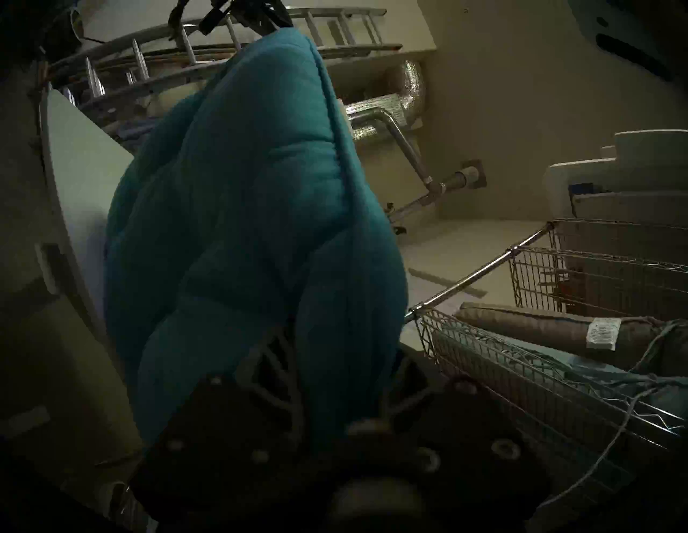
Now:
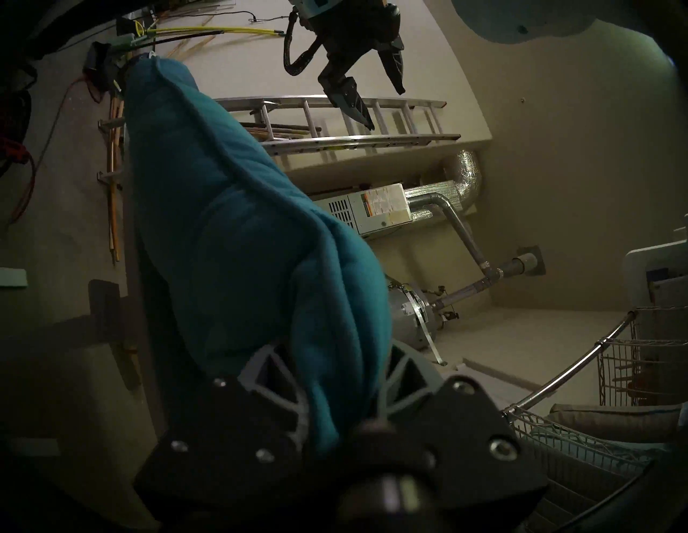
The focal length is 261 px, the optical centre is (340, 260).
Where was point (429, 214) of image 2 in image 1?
[373, 131]
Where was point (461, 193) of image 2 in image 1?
[406, 106]
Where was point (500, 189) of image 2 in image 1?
[444, 102]
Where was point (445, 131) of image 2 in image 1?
[386, 41]
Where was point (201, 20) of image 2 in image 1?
out of view
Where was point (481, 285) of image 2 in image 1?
[426, 200]
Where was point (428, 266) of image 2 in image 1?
[376, 185]
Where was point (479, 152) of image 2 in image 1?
[424, 63]
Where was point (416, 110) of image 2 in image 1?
[354, 19]
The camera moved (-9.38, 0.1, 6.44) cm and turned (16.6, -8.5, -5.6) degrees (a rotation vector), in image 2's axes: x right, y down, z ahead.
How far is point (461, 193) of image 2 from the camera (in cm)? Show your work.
Match in image 1: (406, 106)
Lens distortion: too large to triangulate
Depth by eye ≈ 249.0 cm
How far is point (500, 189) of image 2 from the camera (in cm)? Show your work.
Match in image 1: (444, 102)
Lens distortion: too large to triangulate
Depth by eye ≈ 249.1 cm
